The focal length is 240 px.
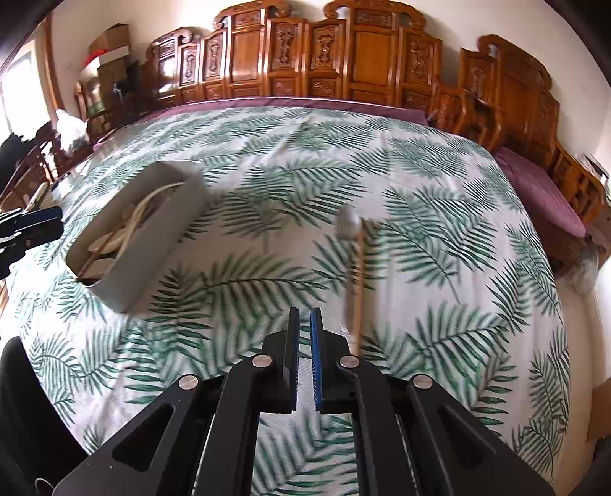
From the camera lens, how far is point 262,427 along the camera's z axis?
0.456 feet

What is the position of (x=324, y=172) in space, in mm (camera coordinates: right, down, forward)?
(30, -127, 334)

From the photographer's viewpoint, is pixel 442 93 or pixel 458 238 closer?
pixel 458 238

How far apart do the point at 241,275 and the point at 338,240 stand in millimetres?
107

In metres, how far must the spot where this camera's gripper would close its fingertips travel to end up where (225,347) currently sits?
0.09

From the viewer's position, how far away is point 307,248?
243 mm

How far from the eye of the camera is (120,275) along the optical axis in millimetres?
176

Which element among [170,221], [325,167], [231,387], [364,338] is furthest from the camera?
[325,167]

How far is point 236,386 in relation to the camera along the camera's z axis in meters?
0.07

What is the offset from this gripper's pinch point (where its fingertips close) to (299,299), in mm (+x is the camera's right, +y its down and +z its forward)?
(-5, 1, 78)

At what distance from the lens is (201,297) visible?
0.21 m

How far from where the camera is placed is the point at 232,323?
193mm

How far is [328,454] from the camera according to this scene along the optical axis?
0.12 meters

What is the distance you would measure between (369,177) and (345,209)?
3.44 inches

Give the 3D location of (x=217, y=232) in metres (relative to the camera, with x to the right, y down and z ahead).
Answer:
(-0.101, -0.029, 0.262)

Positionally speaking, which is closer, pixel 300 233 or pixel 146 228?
pixel 146 228

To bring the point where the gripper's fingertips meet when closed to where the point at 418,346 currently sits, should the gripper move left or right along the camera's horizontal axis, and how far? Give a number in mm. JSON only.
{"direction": "right", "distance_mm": 97}

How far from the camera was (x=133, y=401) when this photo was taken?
13.9cm

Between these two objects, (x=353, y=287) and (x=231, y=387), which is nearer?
(x=231, y=387)

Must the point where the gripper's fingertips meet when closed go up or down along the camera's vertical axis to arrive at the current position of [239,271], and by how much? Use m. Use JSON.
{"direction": "up", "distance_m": 0.023}

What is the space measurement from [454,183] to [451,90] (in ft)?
1.88

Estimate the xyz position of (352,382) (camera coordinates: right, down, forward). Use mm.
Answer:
(17, 44, 73)

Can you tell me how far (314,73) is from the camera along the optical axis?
0.95 metres

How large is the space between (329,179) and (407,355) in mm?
251

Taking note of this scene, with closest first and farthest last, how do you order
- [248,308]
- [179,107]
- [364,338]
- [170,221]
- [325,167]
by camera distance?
[364,338], [248,308], [170,221], [325,167], [179,107]

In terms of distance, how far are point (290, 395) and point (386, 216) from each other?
24.9cm

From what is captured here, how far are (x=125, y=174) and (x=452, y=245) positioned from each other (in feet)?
2.04
